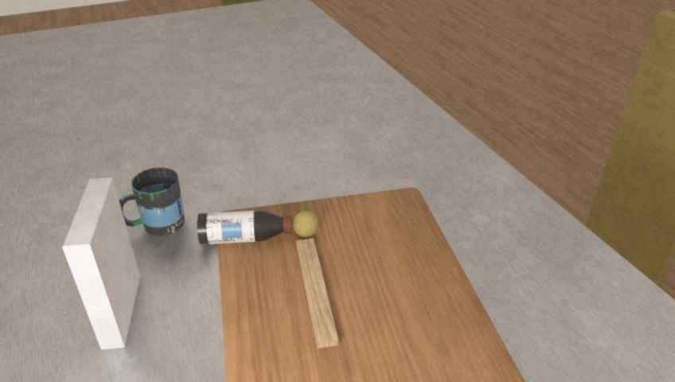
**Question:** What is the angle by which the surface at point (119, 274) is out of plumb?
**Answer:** 0 deg.

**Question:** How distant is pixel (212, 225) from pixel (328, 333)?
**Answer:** 263 mm.

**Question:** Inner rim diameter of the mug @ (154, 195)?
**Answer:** 70 mm.

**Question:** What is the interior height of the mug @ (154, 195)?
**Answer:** 86 mm.

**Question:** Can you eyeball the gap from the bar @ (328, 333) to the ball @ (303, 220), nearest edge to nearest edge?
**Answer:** 7 mm.

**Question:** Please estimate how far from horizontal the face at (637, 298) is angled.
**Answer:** 0 deg.

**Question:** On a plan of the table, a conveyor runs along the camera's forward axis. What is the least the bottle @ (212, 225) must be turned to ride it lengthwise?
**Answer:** 85 deg.

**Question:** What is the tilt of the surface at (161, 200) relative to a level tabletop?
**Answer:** 89 deg.

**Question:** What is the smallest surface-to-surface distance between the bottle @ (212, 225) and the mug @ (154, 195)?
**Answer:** 38 mm.

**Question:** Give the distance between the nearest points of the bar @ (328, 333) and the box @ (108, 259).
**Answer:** 242 mm.

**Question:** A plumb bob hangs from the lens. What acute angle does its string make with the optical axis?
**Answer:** 53 deg.

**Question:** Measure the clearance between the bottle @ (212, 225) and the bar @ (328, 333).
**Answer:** 15 mm.

